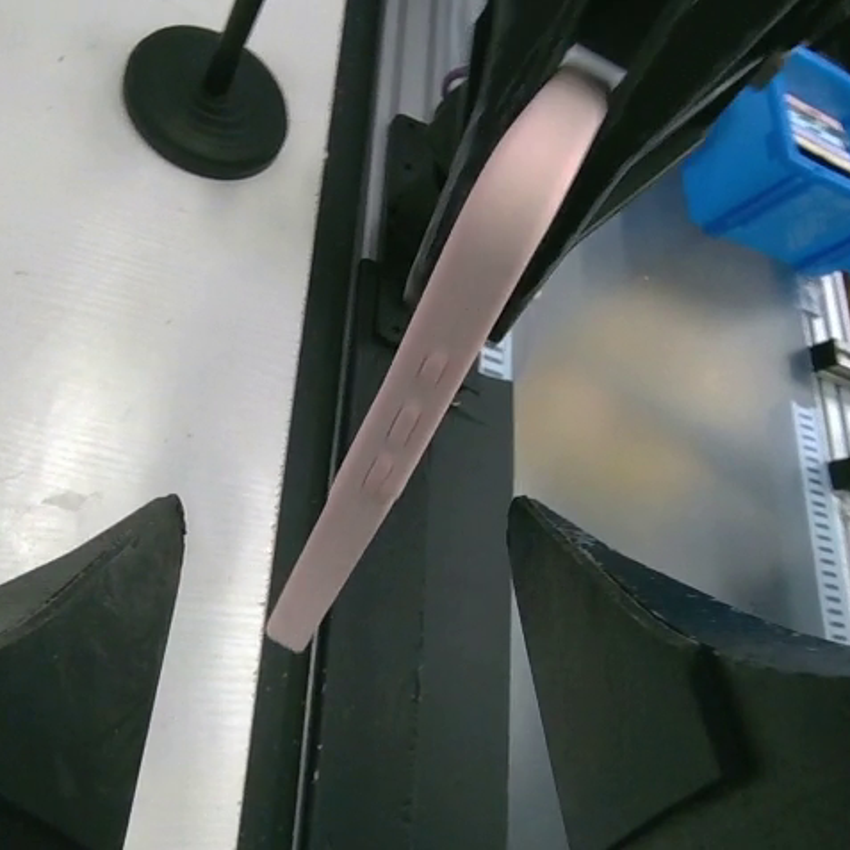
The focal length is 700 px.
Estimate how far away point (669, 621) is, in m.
0.083
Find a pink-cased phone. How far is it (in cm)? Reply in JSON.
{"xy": [524, 180], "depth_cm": 10.4}
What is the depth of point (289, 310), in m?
0.463
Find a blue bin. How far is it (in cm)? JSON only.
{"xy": [760, 195], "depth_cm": 64.4}
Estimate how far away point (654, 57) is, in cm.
11.9
